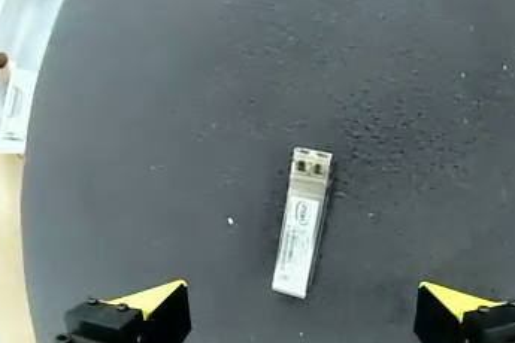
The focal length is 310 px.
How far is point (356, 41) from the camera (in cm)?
11.8
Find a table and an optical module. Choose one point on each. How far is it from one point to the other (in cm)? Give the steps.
Table: pixel (481, 78), depth: about 10.5 cm
Optical module: pixel (302, 202), depth: about 11.6 cm
Gap across the image: about 8.5 cm
Depth gap = 11.6 - 10.5 = 1.1 cm
Straight-line distance = sqrt(gap across the image^2 + depth gap^2) = sqrt(8.5^2 + 1.1^2) = 8.6 cm
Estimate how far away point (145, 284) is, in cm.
14.4
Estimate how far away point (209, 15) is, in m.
0.13
